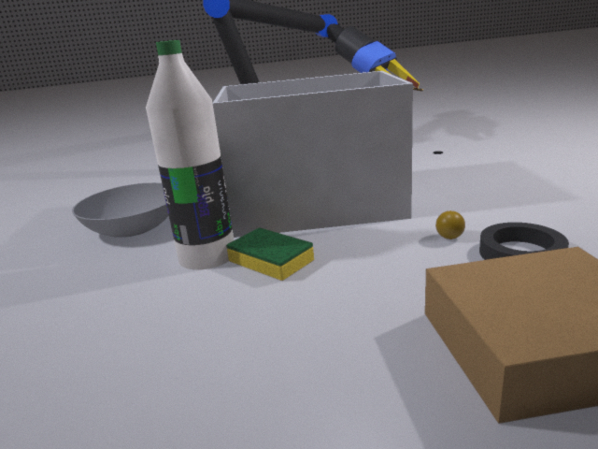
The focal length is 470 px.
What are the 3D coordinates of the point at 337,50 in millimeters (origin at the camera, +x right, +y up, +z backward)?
(96, 430, -1161)

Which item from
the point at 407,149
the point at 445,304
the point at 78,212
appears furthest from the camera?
the point at 78,212

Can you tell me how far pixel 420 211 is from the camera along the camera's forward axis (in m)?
0.814

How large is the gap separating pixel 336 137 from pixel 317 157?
0.043 meters

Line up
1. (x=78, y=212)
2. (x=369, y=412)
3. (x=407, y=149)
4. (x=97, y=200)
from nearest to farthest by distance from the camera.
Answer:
(x=369, y=412) < (x=407, y=149) < (x=78, y=212) < (x=97, y=200)

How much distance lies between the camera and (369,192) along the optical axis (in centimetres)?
76.7

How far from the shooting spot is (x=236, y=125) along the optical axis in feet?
2.331

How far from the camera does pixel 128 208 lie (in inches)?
35.84

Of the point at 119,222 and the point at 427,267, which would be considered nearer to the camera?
the point at 427,267

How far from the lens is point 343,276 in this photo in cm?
63.6

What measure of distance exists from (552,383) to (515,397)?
0.032 m

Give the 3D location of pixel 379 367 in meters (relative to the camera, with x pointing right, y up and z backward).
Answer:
(0.080, -0.142, -0.468)

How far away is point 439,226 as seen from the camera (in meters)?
0.695

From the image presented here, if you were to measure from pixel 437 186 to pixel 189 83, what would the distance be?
0.530m

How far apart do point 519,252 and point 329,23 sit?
2.646 feet

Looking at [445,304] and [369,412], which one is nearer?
[369,412]

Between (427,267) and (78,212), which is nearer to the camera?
(427,267)

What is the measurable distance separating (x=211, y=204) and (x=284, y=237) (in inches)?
4.65

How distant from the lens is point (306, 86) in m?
0.883

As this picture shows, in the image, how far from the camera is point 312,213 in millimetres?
776

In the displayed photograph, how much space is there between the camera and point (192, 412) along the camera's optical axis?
434 millimetres

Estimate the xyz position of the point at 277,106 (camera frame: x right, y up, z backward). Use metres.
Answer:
(-0.033, 0.177, -0.703)

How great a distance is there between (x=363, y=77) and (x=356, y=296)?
47.4cm
